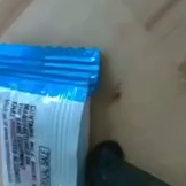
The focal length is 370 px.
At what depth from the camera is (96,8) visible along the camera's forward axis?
0.076 m

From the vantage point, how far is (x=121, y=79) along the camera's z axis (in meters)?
0.080

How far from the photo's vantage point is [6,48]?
87 mm

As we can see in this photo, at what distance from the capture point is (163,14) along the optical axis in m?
0.072

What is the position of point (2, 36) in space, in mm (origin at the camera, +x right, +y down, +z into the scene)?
(-22, -14, 88)

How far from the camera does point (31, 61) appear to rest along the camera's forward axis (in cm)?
8.5

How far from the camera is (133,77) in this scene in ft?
0.257

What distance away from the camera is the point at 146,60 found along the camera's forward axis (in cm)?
7.6

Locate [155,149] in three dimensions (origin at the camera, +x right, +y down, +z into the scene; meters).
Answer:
(0.013, 0.012, 0.082)

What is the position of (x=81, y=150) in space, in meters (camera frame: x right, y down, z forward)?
(-0.003, 0.014, 0.088)

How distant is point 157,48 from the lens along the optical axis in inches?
2.93

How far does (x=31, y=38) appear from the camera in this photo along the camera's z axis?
85 mm
